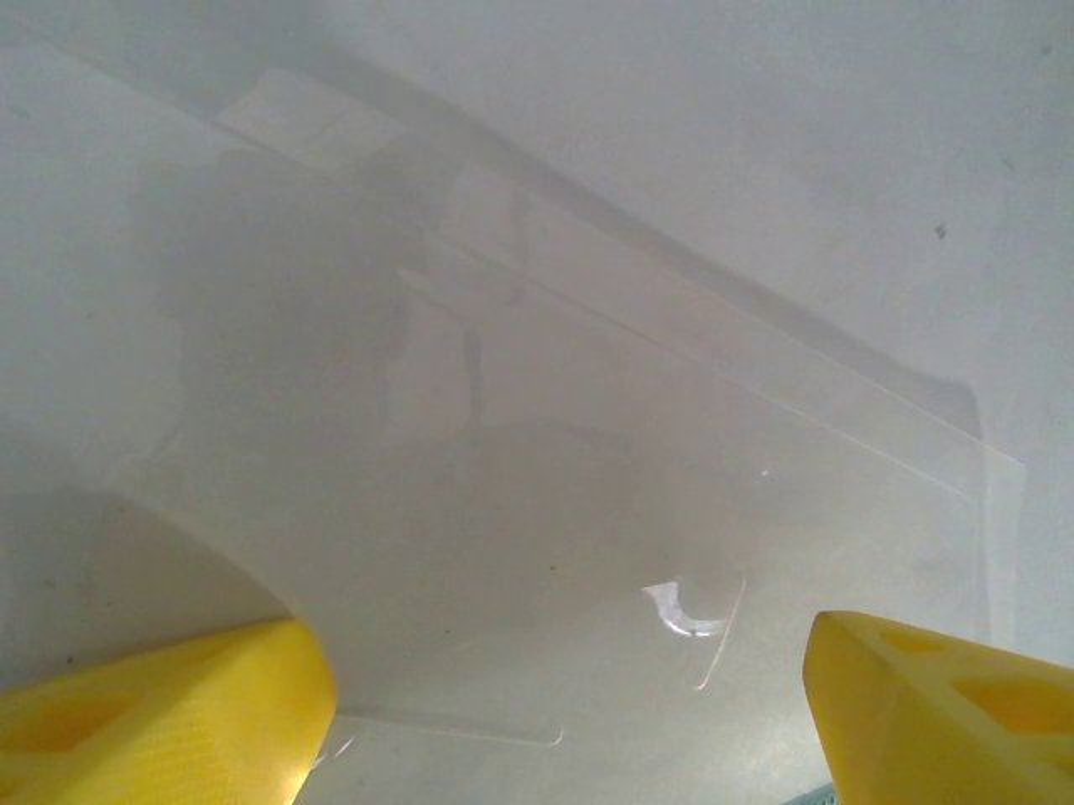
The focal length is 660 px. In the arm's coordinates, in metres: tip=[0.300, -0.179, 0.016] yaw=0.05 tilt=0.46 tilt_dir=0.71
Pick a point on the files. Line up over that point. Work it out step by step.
Files: at (554, 436)
Going straight down, the gripper lands at: (538, 633)
Gap right in the picture ≈ 0.002 m
Gap up in the picture ≈ 0.030 m
Picture right, in the arm's axes = (cos(yaw), sin(yaw)) = (cos(0.05), sin(0.05)) = (0.999, 0.050)
Picture up, in the arm's axes = (-sin(yaw), cos(yaw)) = (-0.050, 0.999)
Move = gap right × picture right + gap up × picture up = 0.002 × (0.999, 0.050) + 0.030 × (-0.050, 0.999) = (0.000, 0.030) m
Target = tip + move = (0.300, -0.179) + (0.000, 0.030) = (0.300, -0.149) m
Distance to move = √(0.000² + 0.030²) = 0.030 m
Lined up before moving (within 0.02 m)? 0.030 ≥ 0.02, so no
